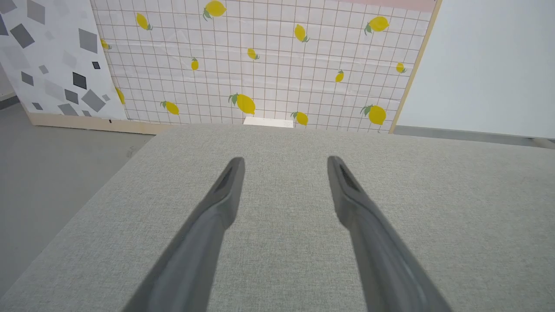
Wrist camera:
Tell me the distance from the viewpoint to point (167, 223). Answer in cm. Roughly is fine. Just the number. 23
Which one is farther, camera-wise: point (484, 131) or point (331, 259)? point (484, 131)
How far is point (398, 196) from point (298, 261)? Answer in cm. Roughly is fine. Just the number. 17
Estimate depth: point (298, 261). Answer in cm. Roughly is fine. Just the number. 20
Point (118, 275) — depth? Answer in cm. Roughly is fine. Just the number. 19
